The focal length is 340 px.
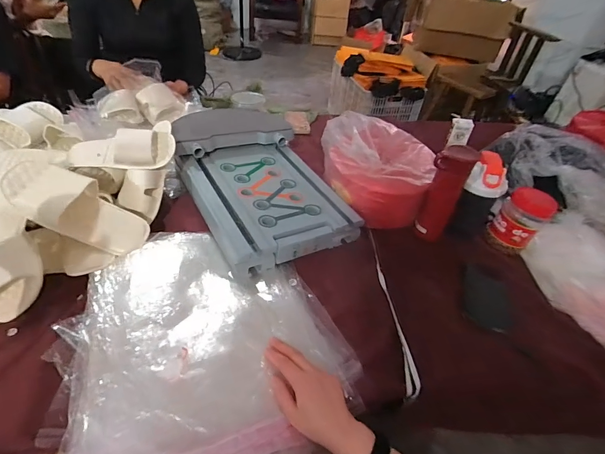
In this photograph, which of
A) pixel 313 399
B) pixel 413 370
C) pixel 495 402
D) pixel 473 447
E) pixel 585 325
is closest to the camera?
pixel 313 399

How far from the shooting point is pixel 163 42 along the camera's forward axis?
132.2 centimetres

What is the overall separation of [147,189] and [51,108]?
60.7cm

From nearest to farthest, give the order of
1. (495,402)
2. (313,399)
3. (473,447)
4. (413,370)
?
(313,399) → (413,370) → (495,402) → (473,447)

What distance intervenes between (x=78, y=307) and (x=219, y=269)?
255mm

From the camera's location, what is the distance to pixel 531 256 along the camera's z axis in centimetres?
85.8

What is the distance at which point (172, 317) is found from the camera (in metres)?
0.542

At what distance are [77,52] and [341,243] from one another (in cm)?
125.7

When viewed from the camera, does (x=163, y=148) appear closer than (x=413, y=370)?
No

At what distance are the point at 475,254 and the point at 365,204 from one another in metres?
0.309

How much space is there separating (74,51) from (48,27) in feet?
3.785

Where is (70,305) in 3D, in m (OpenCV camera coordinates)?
(-0.416, 0.141, 0.602)

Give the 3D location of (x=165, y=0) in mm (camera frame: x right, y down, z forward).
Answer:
(-508, -836, 1238)

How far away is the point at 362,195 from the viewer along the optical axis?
0.805 meters

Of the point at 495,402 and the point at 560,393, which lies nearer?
the point at 560,393

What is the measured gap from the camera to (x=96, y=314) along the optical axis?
21.11 inches

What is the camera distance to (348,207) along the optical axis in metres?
0.794

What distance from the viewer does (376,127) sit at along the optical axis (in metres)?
0.830

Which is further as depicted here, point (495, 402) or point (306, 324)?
point (495, 402)

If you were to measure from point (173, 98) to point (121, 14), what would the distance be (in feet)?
1.462

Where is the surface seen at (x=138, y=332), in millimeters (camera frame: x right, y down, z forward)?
(-249, 161, 514)

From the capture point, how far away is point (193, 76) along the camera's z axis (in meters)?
1.430

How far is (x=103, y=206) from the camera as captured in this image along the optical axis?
27.18 inches
